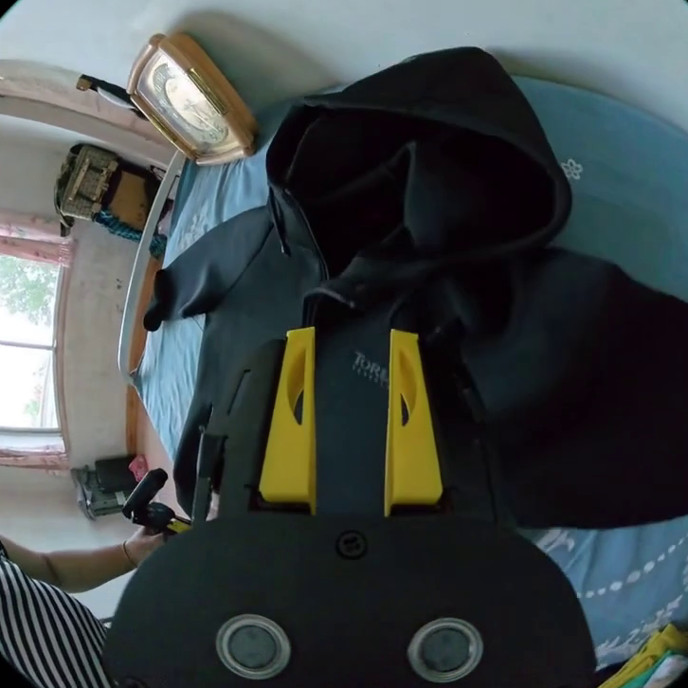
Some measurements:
In this picture, how far from the camera is point [220, 258]?
Answer:
Point [220, 258] lies at roughly 423 mm from the camera.
What's the depth of point [158, 155] in this frame?
Answer:
Looking through the camera, point [158, 155] is about 1131 mm away.
Let me know whether point [189, 216] is farther from the camera than 950 mm.
Answer:
no
Who is nearer to the camera, point [202, 181] or point [244, 120]?
Answer:
When point [202, 181] and point [244, 120] are compared by distance to the camera, the closer is point [244, 120].
what is distance between point [202, 181] and point [244, 120]
Answer:
Straight-line distance, point [202, 181] to point [244, 120]: 283 mm.
How far is point [229, 259] from where the picture was taken?
Answer:
From the lens, point [229, 259] is about 402 mm away.
Is point [202, 123] nearer than 900 mm to the camera or not?
Answer:
yes
